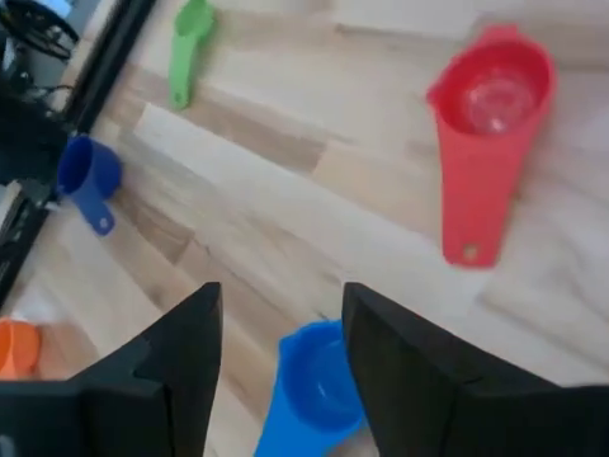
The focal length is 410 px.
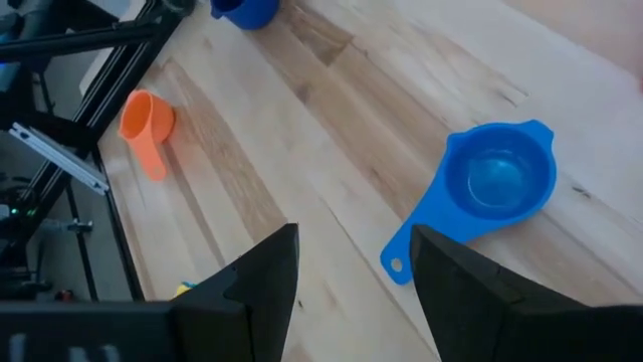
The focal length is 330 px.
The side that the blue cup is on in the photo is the right.
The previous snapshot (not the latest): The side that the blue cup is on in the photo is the left.
